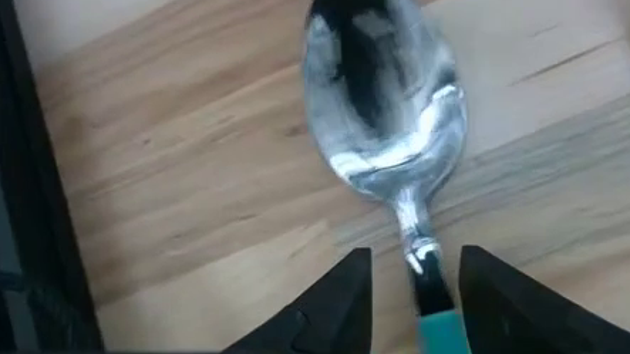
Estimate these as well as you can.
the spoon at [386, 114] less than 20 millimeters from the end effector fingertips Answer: No
